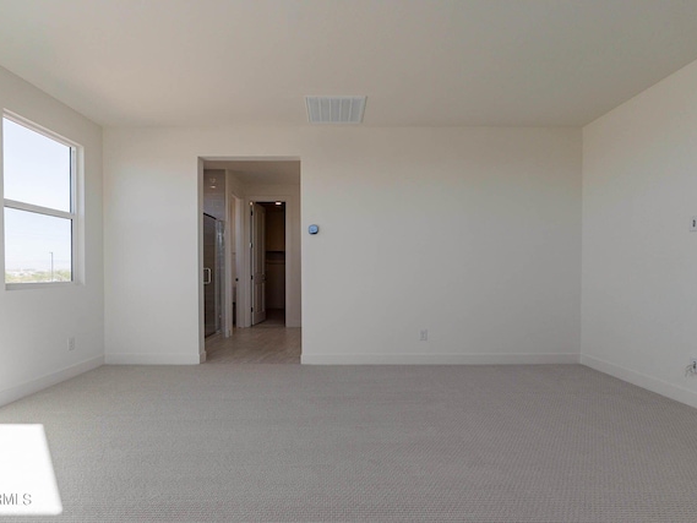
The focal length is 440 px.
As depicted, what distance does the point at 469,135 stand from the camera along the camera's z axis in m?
4.87

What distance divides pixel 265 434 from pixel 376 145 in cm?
327

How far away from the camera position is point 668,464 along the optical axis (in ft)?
7.88

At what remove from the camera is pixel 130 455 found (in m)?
2.46

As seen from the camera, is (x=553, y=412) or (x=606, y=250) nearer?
(x=553, y=412)

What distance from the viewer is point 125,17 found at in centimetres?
265

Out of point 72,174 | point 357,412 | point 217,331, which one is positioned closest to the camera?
point 357,412

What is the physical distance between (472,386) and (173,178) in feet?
12.3

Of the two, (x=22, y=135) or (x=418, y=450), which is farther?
(x=22, y=135)

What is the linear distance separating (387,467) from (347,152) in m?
3.41

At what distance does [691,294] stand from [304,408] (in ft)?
10.2

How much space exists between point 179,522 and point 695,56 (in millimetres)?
4433

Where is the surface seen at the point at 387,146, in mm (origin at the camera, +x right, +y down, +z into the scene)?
(432, -1276, 4849)

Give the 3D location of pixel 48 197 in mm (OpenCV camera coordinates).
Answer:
(-2757, -585, 3934)

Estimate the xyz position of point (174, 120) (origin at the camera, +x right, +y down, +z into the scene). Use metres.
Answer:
(-1.83, -1.48, 4.54)

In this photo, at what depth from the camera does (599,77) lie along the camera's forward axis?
3.59m

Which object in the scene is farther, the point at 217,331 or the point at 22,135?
the point at 217,331

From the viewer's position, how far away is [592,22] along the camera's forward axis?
9.12 feet

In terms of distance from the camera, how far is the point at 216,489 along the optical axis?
6.87 ft

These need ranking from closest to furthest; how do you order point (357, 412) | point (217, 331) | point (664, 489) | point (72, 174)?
point (664, 489) → point (357, 412) → point (72, 174) → point (217, 331)

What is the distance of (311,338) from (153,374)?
5.40 feet

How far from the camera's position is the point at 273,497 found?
203 cm

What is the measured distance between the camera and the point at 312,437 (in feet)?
8.94
